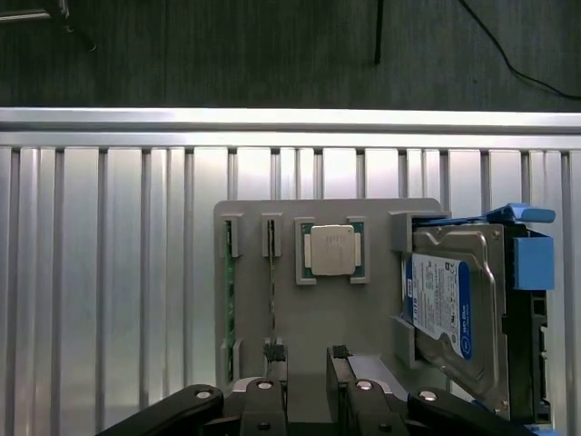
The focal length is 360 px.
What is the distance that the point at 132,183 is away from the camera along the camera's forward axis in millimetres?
328

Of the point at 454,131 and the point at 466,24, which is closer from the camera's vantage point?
the point at 454,131

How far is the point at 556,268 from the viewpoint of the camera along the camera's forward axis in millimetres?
341

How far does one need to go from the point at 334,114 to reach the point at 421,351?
0.219 meters

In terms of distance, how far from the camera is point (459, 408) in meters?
0.093

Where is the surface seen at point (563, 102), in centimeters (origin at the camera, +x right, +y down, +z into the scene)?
(97.1, -42.6, 125.4)

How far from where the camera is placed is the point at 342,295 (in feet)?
1.056

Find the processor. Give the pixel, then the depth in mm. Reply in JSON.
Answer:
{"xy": [332, 250], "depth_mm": 310}

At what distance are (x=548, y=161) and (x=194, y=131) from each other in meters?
0.342

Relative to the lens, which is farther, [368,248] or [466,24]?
[466,24]

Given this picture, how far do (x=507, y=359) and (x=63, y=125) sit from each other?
39.1 centimetres

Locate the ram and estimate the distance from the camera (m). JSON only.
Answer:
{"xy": [230, 292], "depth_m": 0.304}

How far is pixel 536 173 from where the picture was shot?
342mm

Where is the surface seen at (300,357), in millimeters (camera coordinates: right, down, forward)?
(10, 121, 319)

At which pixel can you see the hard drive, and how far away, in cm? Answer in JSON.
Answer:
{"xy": [446, 308], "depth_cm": 23.6}

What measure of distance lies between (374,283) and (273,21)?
3.814 ft

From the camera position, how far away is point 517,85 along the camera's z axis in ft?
4.095

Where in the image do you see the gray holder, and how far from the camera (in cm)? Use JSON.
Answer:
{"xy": [327, 313], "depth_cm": 32.1}

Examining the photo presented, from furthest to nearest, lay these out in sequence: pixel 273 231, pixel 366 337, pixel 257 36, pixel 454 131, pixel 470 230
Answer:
pixel 257 36 > pixel 454 131 > pixel 366 337 > pixel 273 231 > pixel 470 230

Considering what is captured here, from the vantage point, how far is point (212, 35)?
1198mm

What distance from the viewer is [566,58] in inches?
49.83
